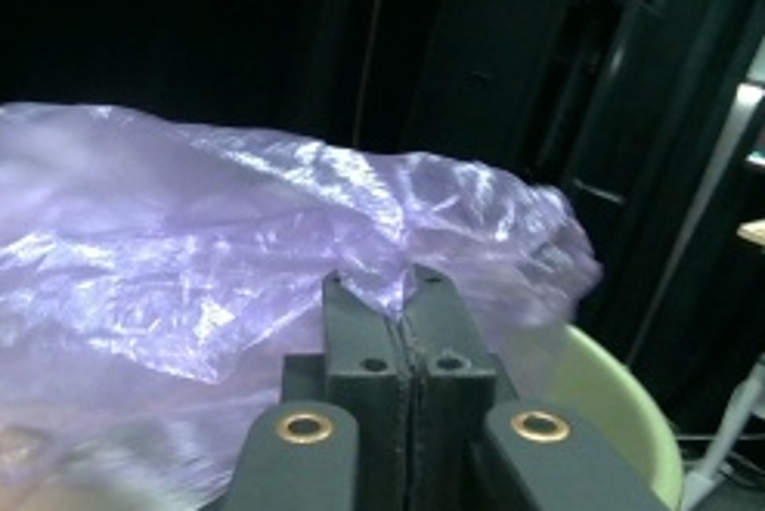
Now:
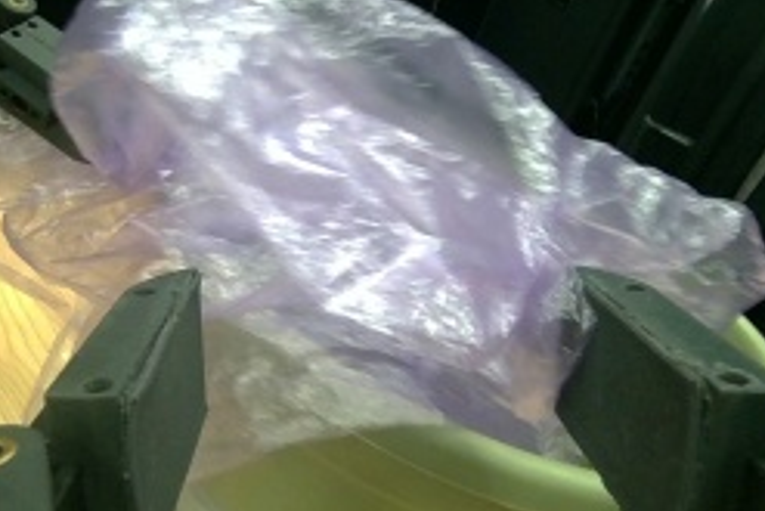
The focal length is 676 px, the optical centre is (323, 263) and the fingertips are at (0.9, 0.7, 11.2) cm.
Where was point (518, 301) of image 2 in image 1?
[279, 379]
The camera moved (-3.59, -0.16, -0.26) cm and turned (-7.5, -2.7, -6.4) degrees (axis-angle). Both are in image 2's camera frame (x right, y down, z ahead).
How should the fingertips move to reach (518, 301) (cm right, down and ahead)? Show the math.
Same point in image 1: (279, 379)
Lens distortion: small
Corrected for the turn = (279, 379) rotated by (7.5, 2.7, 6.4) degrees = (304, 286)
Shift in x = 304 - 518 = -214 px
Pixels from centre = 304 - 323 = -19 px
Depth = (focal length · move right - pixels from centre · move ahead) / shift = (676 · (-3.59) - (-19) · (-0.26)) / (-214) = (-2426.84 - 4.94) / (-214) = -2431.78 / (-214) = 11.4 cm
Right of the camera = (x - centre x) · depth / focal length = (518 - 323) · 11.4 / 676 = 3.3 cm
Down from the camera = (y - centre y) · depth / focal length = (301 - 263) · 11.4 / 676 = 0.6 cm
From the fingertips = (right, down, depth) - fingertips = (3.3, 0.6, 11.4) - (0.9, 0.7, 11.2) = (2.4, -0.1, 0.2) cm
If I closed now, would that point be between the fingertips? maybe
